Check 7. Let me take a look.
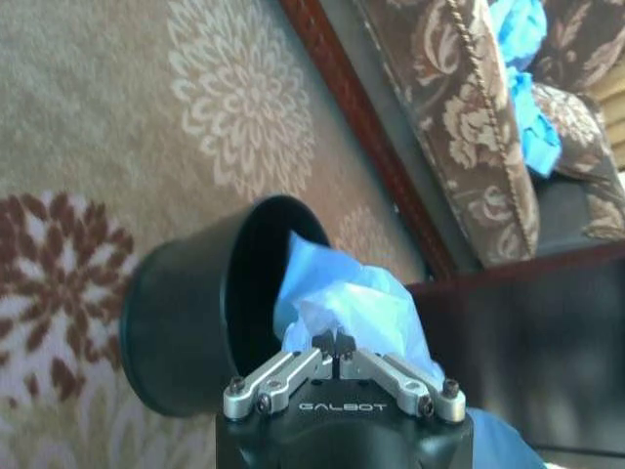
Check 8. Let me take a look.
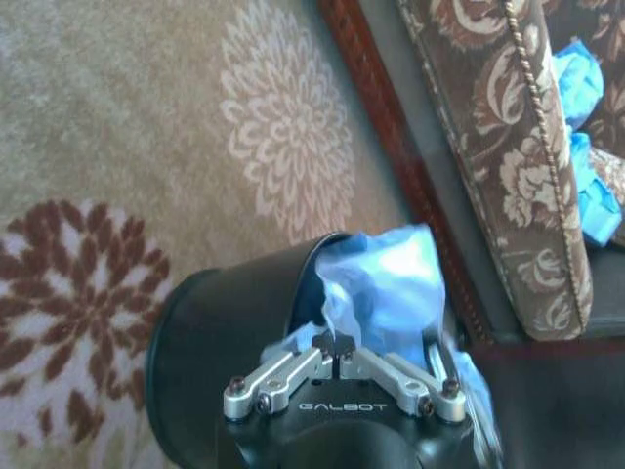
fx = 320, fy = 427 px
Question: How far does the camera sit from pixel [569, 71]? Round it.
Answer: about 0.95 m

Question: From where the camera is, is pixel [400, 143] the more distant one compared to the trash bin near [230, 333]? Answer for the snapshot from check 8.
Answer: yep

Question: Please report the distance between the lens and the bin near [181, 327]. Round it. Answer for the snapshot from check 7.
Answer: about 0.38 m

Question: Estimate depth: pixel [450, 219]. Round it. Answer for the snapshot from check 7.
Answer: about 1.13 m

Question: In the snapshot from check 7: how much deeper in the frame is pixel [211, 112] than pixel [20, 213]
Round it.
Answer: about 0.26 m

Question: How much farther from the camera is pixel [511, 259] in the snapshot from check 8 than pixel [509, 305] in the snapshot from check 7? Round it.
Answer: 0.20 m

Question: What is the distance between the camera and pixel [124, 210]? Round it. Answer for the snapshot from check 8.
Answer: about 0.43 m

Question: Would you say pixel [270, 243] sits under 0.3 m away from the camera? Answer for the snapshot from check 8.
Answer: nope

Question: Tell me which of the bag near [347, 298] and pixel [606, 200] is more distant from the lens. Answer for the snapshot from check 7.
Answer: pixel [606, 200]

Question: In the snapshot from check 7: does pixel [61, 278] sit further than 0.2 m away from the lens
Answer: yep

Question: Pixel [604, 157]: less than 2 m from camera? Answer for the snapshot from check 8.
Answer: yep

